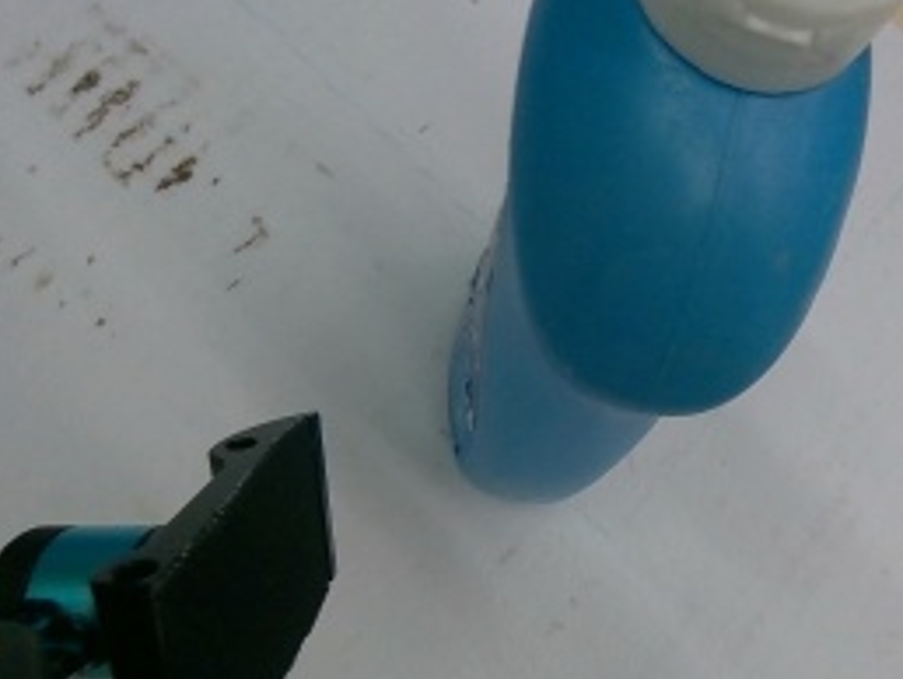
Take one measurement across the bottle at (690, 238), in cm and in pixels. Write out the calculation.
Physical size ≈ 4.6 cm
Endpoints: (506, 197), (824, 269)
Size in pixels = √((824 − 506)² + (269 − 197)²) = 326 px
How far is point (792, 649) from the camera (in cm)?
25.8
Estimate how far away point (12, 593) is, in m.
0.07
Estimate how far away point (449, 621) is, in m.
0.24
